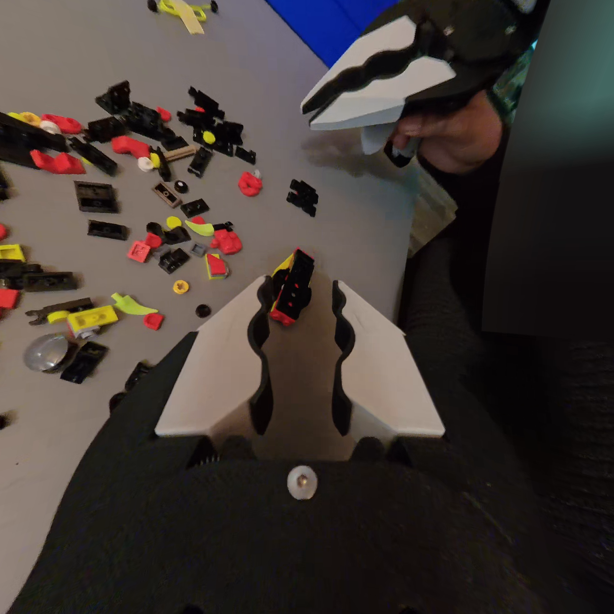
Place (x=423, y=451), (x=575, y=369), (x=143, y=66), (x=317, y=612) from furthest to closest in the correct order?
(x=143, y=66), (x=575, y=369), (x=423, y=451), (x=317, y=612)

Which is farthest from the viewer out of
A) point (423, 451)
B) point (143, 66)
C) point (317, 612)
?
point (143, 66)

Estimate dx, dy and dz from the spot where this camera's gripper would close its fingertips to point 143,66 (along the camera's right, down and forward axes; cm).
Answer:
(-11.5, -15.4, 2.8)

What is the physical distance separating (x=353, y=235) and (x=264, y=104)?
0.15 metres

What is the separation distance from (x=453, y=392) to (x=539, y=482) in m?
0.13

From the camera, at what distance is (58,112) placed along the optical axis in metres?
0.14

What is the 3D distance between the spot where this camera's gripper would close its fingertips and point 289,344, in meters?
0.05

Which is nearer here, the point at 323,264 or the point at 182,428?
the point at 182,428

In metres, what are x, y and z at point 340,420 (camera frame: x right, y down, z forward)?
(0.010, 0.034, 0.078)

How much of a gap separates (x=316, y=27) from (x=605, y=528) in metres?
0.48

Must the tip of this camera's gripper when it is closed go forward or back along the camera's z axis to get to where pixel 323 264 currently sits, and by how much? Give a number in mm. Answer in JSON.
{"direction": "forward", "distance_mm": 69}

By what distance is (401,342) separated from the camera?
91mm

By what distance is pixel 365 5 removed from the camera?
274 mm

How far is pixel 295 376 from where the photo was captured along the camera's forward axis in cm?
17.5

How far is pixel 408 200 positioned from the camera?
346 millimetres

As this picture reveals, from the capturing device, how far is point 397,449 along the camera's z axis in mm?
64

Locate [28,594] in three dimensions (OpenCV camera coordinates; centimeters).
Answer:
(-4.4, 4.5, 4.1)

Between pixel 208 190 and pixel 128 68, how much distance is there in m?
0.09

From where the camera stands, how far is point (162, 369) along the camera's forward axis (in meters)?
0.08

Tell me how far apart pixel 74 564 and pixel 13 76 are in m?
0.22

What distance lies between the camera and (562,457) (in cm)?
13.9

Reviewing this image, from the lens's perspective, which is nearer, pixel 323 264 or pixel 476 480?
pixel 476 480

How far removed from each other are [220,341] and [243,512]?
0.177ft

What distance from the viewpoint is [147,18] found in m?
0.20

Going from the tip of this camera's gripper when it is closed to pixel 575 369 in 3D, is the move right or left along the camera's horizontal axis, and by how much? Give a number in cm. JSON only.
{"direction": "right", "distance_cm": 15.7}

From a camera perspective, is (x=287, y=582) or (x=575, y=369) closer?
(x=287, y=582)

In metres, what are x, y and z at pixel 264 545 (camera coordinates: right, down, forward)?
(-0.007, 0.039, 0.042)
